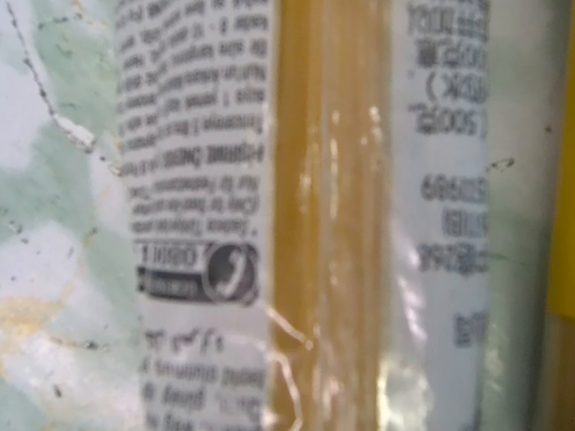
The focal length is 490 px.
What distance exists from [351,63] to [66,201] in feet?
0.251

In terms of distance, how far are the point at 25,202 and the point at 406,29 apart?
9.1 cm

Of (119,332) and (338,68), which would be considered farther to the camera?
(119,332)

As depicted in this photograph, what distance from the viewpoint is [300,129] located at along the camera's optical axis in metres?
0.064

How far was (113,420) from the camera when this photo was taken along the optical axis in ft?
0.362

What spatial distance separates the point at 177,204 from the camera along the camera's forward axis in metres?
0.068

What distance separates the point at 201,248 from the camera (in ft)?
0.218

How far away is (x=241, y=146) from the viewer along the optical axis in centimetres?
6.4

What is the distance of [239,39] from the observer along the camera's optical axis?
64 mm

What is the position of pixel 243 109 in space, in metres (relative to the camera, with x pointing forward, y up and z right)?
(0.064, 0.013, -0.006)

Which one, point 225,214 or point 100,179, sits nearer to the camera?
point 225,214

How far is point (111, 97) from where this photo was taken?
0.110 metres

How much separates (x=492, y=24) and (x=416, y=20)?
0.165 feet

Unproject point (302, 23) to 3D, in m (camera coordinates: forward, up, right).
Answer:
(0.063, 0.024, 0.002)

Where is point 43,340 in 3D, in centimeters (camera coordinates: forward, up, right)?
(11.1, -2.5, -5.3)

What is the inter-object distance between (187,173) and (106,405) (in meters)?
0.067

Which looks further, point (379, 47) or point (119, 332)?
point (119, 332)

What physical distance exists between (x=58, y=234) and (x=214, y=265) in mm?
61

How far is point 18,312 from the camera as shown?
0.367 feet

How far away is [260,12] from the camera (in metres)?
0.064
